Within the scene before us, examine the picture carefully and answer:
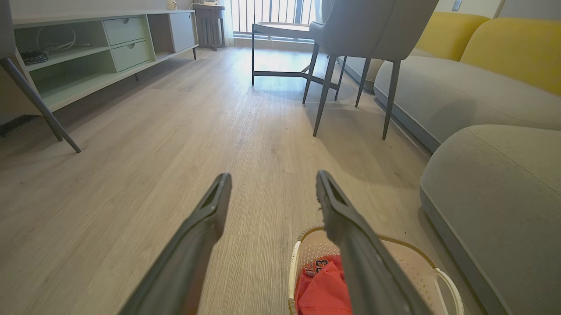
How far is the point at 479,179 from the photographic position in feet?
1.63

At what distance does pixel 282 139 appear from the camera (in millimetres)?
1114

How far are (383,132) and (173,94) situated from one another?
4.668ft

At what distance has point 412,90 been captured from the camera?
47.82 inches

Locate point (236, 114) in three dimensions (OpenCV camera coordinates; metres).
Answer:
(-0.265, -0.215, 1.330)

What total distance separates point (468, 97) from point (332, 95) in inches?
37.16

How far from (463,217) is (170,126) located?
127.5cm

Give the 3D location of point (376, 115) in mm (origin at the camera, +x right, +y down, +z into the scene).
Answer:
(654, -228, 1438)

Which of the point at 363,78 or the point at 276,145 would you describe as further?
the point at 363,78

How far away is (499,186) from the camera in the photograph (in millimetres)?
450

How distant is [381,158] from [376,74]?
1.00 m

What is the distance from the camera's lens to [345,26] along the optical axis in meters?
0.88

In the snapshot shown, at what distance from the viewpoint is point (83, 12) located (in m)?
1.25

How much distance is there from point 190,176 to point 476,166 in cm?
90.5

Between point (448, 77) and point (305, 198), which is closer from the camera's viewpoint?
point (305, 198)

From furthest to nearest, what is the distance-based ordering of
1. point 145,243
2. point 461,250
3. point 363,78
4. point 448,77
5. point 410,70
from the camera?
point 363,78 → point 410,70 → point 448,77 → point 145,243 → point 461,250

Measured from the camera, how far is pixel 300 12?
331.9 centimetres

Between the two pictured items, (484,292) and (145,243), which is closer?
(484,292)

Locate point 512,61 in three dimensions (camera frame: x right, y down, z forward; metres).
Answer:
(1.440, -0.539, 1.238)

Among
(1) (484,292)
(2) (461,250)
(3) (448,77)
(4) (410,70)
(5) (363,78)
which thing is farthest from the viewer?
(5) (363,78)

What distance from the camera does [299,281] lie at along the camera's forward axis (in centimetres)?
49.7

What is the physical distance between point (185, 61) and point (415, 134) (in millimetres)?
2231

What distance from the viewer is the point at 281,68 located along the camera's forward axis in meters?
2.25
